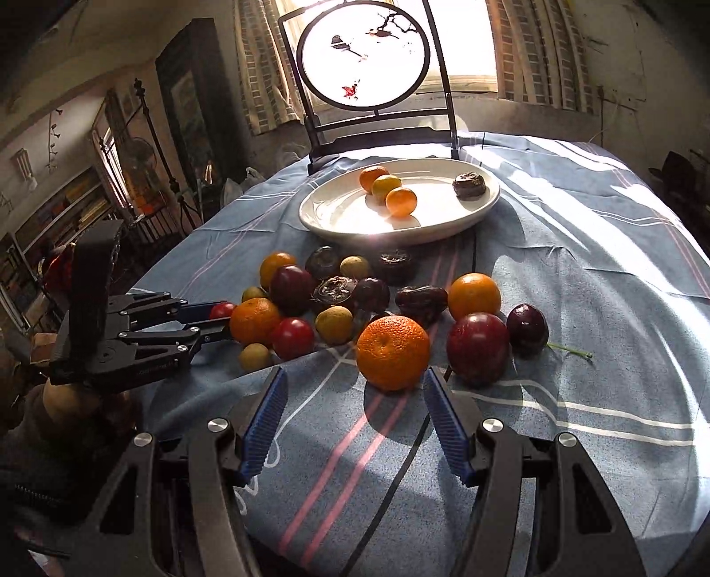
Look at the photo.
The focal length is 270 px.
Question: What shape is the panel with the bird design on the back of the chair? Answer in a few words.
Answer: Round or oval

Question: For this image, determine the depth of the dark plum located at [478, 347]. No need to be exact.
Answer: 13 centimeters

Question: How far is the point at [460, 284] from me, looking through this camera? No need to be exact.
Answer: 17 centimeters

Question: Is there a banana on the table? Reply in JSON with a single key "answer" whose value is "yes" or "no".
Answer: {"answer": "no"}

Question: At what distance from the camera does the orange located at [393, 353] appear? No need to be exact.
Answer: 15 centimeters

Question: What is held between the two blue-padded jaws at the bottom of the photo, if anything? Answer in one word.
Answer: Nothing

Question: depth of the point at [453, 164]
No need to be exact.
Answer: 36 centimeters

